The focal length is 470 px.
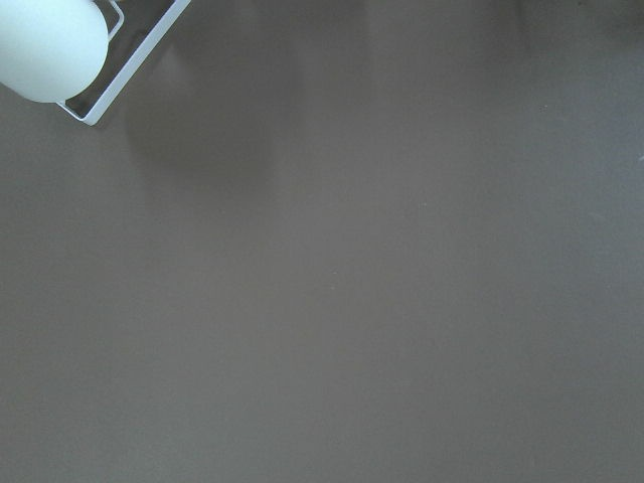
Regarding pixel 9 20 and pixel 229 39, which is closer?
pixel 9 20

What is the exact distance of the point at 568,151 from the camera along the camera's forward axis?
352mm

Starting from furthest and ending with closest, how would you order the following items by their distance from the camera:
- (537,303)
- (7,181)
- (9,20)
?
(7,181), (537,303), (9,20)

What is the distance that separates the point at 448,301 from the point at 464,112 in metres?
0.14

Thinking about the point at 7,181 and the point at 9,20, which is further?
the point at 7,181

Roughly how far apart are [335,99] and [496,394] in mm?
255

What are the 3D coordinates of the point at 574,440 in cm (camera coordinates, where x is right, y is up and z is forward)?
(18.6, -14.5, 34.5)

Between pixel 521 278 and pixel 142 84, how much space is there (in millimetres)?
330

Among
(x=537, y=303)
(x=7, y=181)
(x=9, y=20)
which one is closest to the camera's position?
(x=9, y=20)

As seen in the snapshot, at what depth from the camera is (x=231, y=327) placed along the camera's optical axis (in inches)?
14.24

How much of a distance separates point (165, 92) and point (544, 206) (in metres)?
0.31

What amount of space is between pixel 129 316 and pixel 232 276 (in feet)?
0.29

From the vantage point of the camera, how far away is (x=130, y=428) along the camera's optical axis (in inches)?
14.32

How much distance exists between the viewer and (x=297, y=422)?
357mm

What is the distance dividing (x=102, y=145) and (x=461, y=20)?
29.7cm

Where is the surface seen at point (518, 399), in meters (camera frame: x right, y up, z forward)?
(0.146, -0.116, 0.348)

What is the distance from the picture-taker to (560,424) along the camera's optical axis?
1.136 feet

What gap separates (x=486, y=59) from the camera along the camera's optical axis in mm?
357

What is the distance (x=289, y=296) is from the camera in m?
0.36

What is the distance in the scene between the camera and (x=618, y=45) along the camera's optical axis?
1.156 feet

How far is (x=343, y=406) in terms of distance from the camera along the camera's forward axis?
1.166 ft

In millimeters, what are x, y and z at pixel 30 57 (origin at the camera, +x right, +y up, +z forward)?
(-164, 105, 261)
